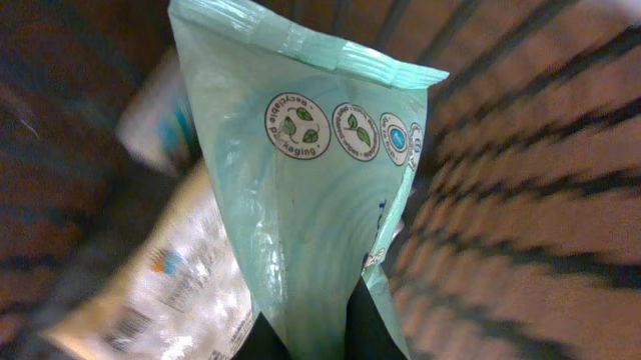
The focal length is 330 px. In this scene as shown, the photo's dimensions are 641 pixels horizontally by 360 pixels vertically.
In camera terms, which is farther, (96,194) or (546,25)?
(96,194)

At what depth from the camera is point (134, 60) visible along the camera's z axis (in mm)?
215

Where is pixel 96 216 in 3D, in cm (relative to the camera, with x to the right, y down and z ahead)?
(-17.0, 2.7, 24.3)

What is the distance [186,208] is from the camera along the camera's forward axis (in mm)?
195

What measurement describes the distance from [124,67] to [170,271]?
135 mm

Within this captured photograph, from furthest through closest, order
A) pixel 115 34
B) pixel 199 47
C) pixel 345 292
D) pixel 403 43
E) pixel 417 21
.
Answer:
pixel 403 43, pixel 417 21, pixel 115 34, pixel 199 47, pixel 345 292

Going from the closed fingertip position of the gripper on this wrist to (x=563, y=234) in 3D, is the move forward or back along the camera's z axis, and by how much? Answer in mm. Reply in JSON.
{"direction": "forward", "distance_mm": 39}

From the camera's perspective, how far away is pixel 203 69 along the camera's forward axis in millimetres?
96

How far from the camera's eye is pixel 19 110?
0.524ft

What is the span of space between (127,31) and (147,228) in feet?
0.45

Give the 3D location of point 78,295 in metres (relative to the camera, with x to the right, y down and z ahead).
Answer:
(-0.181, 0.085, 0.239)

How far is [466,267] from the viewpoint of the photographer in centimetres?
17.5

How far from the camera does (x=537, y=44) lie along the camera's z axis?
17.4cm

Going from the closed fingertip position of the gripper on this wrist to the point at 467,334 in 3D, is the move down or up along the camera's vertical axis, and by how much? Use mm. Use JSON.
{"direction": "down", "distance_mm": 38}

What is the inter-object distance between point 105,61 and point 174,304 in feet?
0.50

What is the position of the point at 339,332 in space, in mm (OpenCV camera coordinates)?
(3, 31, 66)

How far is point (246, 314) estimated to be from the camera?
0.20 meters

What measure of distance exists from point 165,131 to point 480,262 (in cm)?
20.3

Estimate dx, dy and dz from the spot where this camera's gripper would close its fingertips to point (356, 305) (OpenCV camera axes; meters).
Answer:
(0.008, -0.007, -0.026)

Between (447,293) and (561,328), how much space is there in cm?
6.4

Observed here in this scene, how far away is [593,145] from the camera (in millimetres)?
140

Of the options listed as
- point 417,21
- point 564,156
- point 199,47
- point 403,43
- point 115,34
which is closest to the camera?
point 199,47

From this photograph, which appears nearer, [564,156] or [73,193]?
[564,156]

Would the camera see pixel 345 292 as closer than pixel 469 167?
Yes

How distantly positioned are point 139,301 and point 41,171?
0.313 ft

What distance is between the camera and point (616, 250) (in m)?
0.11

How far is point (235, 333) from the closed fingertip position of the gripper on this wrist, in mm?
124
